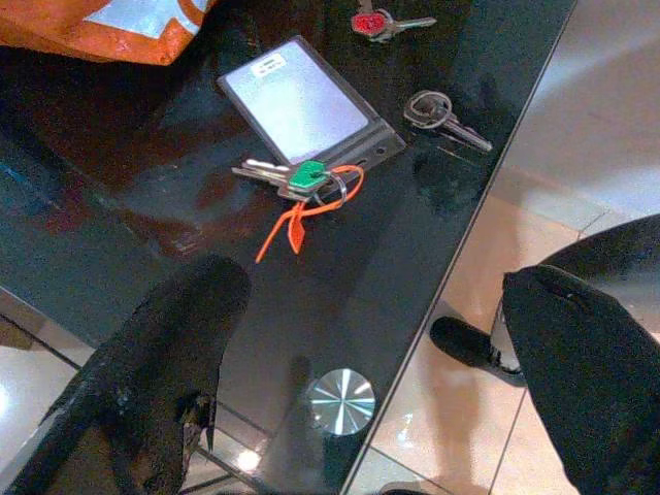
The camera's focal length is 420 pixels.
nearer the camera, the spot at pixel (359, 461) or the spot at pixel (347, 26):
the spot at pixel (359, 461)
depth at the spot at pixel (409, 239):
217 millimeters
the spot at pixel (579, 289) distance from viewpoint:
81 millimeters
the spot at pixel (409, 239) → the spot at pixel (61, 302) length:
177 millimeters
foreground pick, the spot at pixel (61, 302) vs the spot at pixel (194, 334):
the spot at pixel (194, 334)
